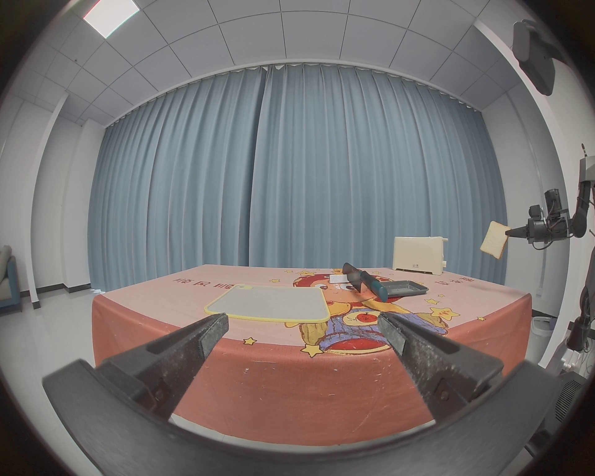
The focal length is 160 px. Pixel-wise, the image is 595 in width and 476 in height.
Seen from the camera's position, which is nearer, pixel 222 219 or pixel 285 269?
pixel 285 269

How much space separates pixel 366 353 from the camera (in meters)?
0.174

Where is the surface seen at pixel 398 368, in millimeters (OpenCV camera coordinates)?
(142, 182, 163)

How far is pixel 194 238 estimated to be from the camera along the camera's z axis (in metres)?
1.299

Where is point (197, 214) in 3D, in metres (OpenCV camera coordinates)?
(-0.877, -0.210, 1.284)

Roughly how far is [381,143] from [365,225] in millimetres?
774

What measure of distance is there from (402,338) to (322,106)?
68.85 inches

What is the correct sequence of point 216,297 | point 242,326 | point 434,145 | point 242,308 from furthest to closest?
point 434,145
point 216,297
point 242,308
point 242,326

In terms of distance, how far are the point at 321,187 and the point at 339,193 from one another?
151 mm

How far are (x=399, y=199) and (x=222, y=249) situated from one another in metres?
1.549

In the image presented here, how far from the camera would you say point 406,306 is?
11.72 inches

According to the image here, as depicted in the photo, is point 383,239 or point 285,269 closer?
point 285,269

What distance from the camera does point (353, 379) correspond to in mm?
166

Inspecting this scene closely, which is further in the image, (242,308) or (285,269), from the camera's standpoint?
(285,269)

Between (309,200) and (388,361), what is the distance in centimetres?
116.1

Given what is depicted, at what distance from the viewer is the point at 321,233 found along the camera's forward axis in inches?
48.34

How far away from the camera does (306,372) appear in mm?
171

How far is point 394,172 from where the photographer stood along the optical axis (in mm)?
1200

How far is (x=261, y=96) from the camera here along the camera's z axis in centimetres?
125.8

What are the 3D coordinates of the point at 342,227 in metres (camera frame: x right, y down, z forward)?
(0.355, -0.082, 1.224)

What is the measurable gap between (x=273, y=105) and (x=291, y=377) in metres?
1.803

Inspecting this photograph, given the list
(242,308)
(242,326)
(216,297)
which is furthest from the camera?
(216,297)

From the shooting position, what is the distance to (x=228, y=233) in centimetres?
125.3
